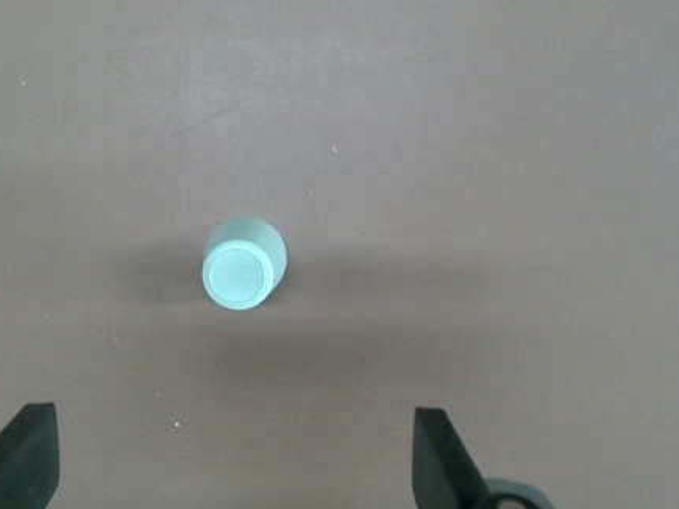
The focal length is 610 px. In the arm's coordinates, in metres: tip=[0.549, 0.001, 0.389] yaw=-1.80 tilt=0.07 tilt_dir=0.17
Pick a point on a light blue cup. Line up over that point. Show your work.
Light blue cup: at (244, 263)
Going straight down, the gripper lands at: (275, 251)
Gap right in the image ≈ -0.024 m
Gap up in the image ≈ -0.004 m
Image right, in the arm's axes = (cos(yaw), sin(yaw)) = (cos(-1.80), sin(-1.80)) = (-0.227, -0.974)
Image up, in the arm's axes = (-sin(yaw), cos(yaw)) = (0.974, -0.227)
Move = gap right × image right + gap up × image up = -0.024 × (-0.227, -0.974) + (-0.004) × (0.974, -0.227) = (0.002, 0.024) m
Target = tip + move = (0.549, 0.001) + (0.002, 0.024) = (0.551, 0.025) m
Distance to move = √(0.002² + 0.024²) = 0.024 m
Lined up already (within 0.02 m)? 0.024 ≥ 0.02, so no
